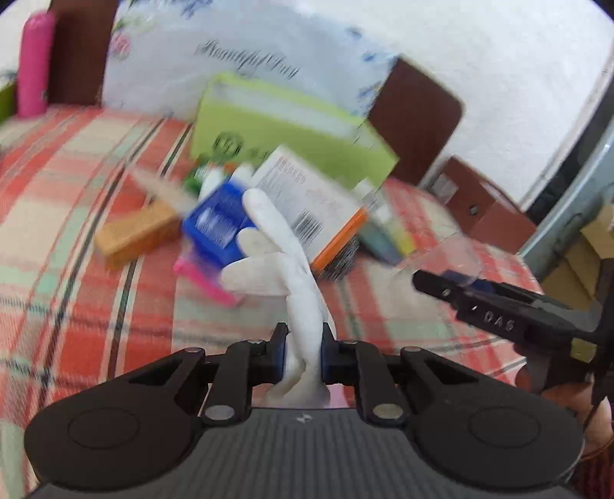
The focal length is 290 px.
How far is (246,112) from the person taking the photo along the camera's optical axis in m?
0.30

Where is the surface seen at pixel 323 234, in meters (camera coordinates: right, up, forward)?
(0.016, 0.020, 0.229)

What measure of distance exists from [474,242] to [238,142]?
51.3cm

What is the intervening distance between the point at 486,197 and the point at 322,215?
466mm

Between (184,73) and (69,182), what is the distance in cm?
27.2

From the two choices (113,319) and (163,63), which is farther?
(163,63)

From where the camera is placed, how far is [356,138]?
49.3 centimetres

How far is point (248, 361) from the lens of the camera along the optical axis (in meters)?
0.09

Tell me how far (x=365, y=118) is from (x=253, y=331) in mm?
455

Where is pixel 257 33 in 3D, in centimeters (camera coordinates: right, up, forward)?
(-7.2, 35.8, 34.2)

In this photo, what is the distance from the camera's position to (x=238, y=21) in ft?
1.05

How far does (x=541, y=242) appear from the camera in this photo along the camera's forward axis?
97.5cm

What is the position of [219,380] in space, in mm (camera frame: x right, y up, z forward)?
(-24, -34, 73)

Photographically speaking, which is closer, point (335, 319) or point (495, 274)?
point (335, 319)

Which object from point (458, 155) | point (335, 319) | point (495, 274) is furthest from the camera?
point (458, 155)

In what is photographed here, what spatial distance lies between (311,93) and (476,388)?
497mm

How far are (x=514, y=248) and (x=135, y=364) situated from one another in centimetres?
82.9

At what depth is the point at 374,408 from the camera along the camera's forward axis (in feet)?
0.20

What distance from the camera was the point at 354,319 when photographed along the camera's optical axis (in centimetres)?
25.4

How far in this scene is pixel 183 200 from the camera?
0.763 feet

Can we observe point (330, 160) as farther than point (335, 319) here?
Yes

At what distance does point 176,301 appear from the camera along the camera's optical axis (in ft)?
0.64

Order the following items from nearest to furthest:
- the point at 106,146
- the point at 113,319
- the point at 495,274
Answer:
the point at 113,319 → the point at 106,146 → the point at 495,274
